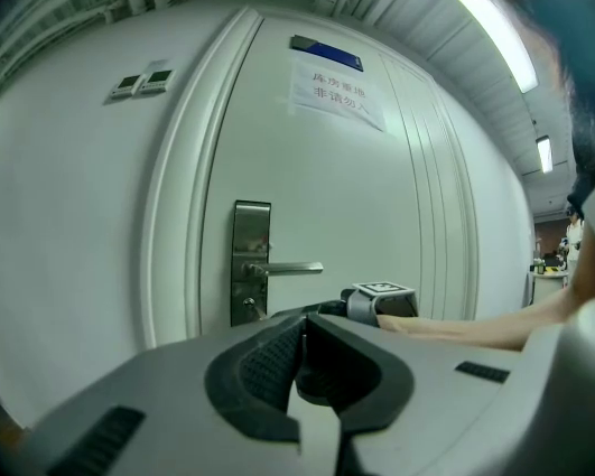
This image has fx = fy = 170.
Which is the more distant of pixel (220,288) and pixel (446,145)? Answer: Pixel (446,145), I'd say.
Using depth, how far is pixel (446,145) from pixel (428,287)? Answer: It comes to 65 centimeters.
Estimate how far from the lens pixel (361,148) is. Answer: About 41 centimeters.
